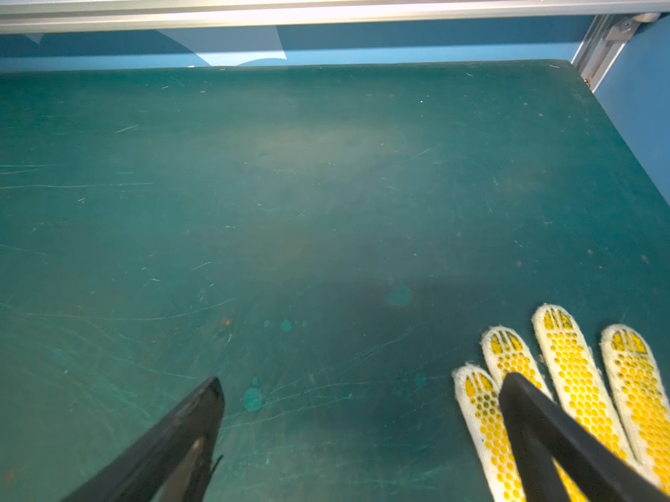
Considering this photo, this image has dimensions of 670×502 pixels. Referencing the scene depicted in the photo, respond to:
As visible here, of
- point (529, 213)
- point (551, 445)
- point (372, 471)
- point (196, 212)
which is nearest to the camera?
point (551, 445)

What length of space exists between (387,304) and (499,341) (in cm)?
7.7

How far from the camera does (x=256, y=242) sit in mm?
245

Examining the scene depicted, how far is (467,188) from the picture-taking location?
0.253 m

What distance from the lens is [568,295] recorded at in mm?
196

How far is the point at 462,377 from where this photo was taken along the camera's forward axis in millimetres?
172

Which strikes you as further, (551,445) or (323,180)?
(323,180)

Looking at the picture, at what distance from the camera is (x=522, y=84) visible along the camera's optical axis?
1.067 feet

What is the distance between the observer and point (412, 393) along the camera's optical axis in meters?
0.178

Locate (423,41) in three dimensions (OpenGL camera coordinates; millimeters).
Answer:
(122, 267, -364)

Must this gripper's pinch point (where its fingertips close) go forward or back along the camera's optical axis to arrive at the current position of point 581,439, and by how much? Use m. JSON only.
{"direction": "back", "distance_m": 0.032}

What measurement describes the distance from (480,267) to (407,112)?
0.633 feet

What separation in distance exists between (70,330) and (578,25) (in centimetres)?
61.2

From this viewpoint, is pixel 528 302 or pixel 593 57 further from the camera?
pixel 593 57

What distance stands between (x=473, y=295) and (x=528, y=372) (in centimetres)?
5.5

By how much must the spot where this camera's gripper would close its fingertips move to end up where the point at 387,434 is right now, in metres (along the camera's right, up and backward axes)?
(0.024, -0.055, -0.072)

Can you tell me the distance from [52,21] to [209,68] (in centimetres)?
16.8

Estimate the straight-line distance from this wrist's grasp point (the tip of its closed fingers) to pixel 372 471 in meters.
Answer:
0.095

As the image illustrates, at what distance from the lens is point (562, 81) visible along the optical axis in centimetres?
32.4

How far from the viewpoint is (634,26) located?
302mm

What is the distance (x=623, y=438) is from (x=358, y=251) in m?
0.190

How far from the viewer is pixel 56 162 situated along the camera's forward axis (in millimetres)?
323

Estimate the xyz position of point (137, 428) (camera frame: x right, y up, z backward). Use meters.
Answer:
(-0.119, -0.100, -0.187)

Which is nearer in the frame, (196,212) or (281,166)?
(196,212)

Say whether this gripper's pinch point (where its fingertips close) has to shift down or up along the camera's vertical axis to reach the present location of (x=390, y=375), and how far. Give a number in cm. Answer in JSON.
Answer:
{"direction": "down", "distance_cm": 2.9}

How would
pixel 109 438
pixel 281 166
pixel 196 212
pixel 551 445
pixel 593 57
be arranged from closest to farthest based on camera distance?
pixel 551 445 < pixel 109 438 < pixel 196 212 < pixel 281 166 < pixel 593 57

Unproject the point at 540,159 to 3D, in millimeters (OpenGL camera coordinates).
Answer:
(206, 86, -263)
